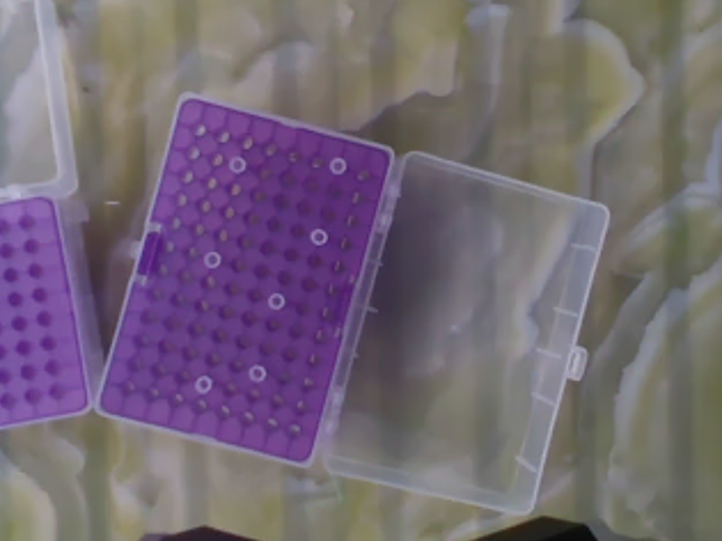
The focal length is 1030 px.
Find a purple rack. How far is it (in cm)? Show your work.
Position in the image: (262, 218)
Endpoints: (203, 438), (288, 123)
Span in pixels = sqrt((288 - 203)**2 + (438 - 123)**2) = 326 px
True span ~ 11.9 cm
Depth = focal length * true span / span in pixels = 1030 * 11.9 / 326 = 37.6 cm
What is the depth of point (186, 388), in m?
0.38
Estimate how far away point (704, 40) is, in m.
0.43
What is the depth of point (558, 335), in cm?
42.3
